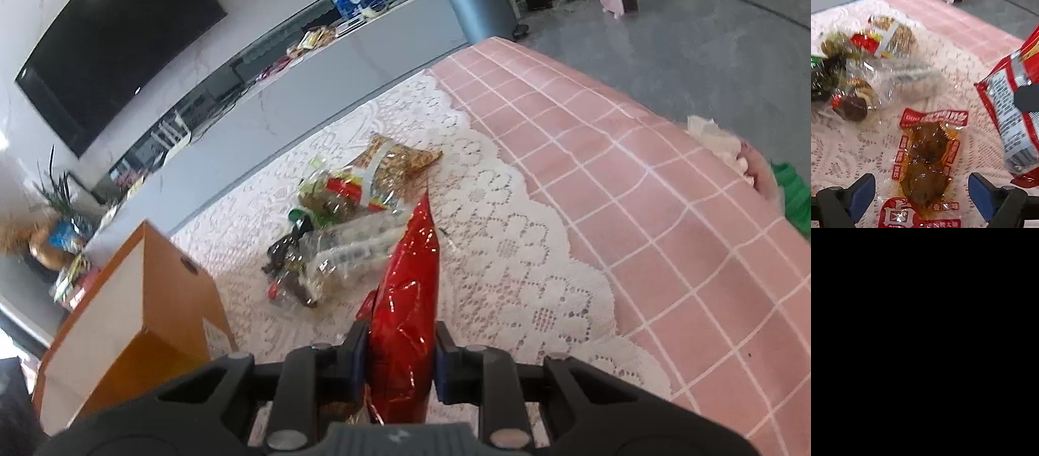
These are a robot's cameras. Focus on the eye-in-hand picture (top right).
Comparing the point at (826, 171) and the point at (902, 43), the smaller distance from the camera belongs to the point at (826, 171).
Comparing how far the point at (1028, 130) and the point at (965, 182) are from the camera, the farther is the point at (965, 182).
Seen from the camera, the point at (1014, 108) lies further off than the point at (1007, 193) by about seven centimetres.
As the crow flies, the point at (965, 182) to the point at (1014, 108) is eight centimetres.
